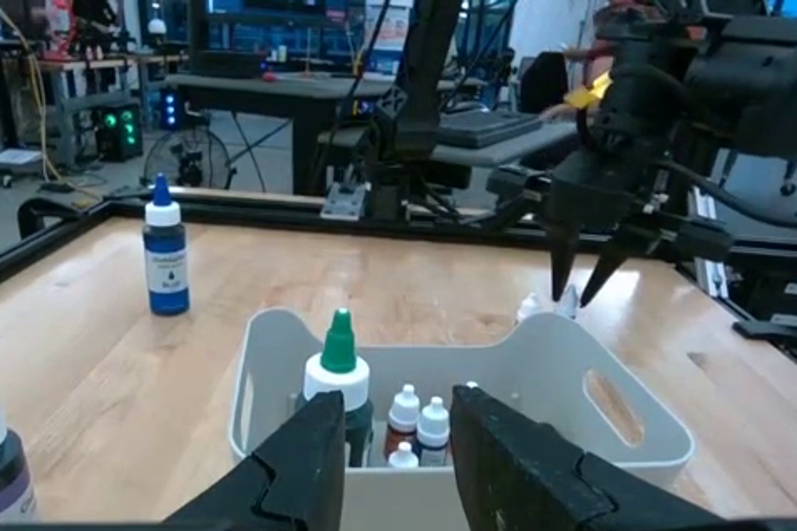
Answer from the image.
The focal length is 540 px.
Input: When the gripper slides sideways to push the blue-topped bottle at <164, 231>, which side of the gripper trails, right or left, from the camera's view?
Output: right
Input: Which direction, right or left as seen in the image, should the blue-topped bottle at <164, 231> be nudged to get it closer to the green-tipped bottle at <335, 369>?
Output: right
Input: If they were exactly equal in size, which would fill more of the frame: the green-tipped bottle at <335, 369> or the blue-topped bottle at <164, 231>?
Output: the green-tipped bottle
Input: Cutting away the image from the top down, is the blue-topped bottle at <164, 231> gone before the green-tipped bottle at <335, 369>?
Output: yes
